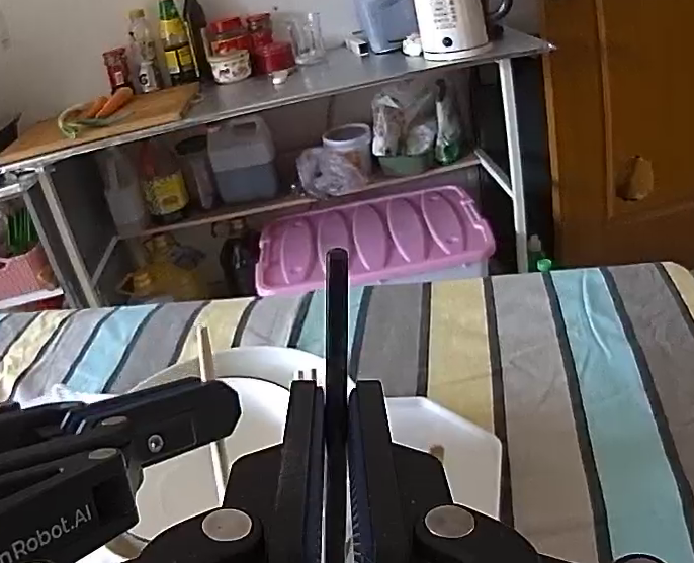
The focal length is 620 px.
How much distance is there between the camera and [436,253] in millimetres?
1369

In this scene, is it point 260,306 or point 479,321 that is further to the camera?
point 260,306

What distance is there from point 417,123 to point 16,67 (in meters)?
1.12

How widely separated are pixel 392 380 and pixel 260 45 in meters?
1.25

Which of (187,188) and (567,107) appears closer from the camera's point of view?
(567,107)

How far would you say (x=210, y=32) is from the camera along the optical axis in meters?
1.47

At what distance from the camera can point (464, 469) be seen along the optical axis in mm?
341

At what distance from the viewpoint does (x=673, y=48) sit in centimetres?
130.0

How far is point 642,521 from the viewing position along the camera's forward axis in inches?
11.56

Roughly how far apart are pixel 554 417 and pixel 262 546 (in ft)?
1.10

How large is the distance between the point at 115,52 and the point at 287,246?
69.5 cm

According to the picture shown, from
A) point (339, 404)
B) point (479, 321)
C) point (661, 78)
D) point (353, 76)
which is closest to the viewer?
point (339, 404)

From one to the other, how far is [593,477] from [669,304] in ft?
0.61

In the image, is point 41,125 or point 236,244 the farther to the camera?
point 236,244

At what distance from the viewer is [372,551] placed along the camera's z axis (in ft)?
0.26

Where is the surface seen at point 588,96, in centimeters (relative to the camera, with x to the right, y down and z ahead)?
(57.0, -42.7, 134.2)

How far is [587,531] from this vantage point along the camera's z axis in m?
0.30

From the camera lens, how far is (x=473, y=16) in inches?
45.15

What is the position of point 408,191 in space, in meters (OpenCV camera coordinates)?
(0.162, -0.237, 1.636)

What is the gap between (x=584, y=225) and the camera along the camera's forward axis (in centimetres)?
151.9

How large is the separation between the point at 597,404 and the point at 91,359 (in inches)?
16.49

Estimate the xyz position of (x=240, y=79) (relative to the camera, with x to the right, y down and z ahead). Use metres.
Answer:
(-0.255, -0.483, 1.425)

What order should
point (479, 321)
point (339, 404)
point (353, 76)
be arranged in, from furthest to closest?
point (353, 76) → point (479, 321) → point (339, 404)
